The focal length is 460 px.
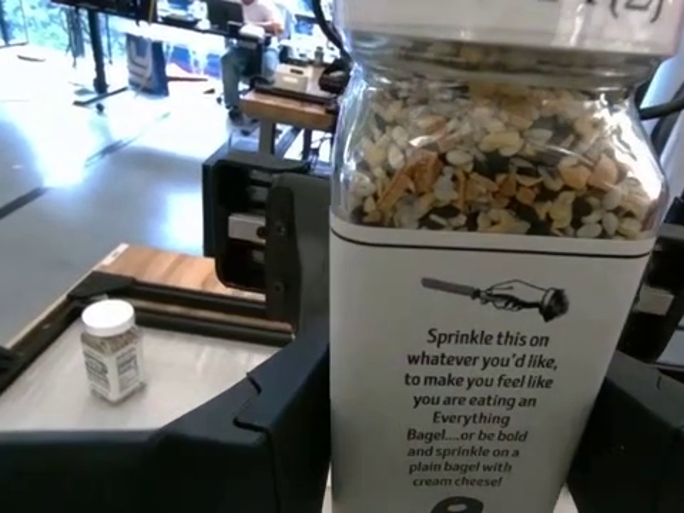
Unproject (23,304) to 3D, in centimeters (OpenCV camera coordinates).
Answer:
(-120.4, 18.2, 188.2)

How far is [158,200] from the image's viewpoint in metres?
2.775

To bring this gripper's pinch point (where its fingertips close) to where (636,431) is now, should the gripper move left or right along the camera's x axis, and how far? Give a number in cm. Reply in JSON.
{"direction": "right", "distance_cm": 2.0}

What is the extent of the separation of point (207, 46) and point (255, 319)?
12.916 ft

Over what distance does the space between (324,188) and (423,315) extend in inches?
3.99

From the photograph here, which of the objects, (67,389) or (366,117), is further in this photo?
(67,389)

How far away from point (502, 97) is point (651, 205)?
25 mm

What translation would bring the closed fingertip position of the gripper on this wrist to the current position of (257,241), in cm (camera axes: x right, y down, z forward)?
(-5.4, -2.6, 7.7)

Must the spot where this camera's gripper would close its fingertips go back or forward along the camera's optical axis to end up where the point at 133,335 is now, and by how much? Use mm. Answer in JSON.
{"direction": "forward", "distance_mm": 390}

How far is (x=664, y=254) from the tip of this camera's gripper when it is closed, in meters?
0.103

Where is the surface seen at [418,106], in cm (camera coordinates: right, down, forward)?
(1.0, -1.9, 5.9)

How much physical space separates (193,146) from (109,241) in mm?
1470

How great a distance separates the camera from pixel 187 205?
9.096 feet

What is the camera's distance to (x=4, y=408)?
504 millimetres

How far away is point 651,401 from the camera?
0.060m

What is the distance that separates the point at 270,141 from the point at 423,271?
187.6 centimetres

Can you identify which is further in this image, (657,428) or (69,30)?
(69,30)

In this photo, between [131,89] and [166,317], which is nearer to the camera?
[166,317]

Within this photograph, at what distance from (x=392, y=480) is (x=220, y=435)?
36 mm

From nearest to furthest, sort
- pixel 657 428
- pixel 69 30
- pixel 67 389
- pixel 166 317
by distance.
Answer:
pixel 657 428 → pixel 67 389 → pixel 166 317 → pixel 69 30

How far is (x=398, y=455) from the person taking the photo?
7.6 centimetres

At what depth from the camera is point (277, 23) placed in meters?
3.460

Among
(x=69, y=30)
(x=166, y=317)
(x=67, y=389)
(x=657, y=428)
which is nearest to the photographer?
(x=657, y=428)

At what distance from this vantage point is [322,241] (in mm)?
161

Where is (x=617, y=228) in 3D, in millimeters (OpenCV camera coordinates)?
(37, -4, 57)

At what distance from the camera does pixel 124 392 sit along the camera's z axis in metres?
0.519

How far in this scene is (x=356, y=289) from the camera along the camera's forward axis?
64 mm
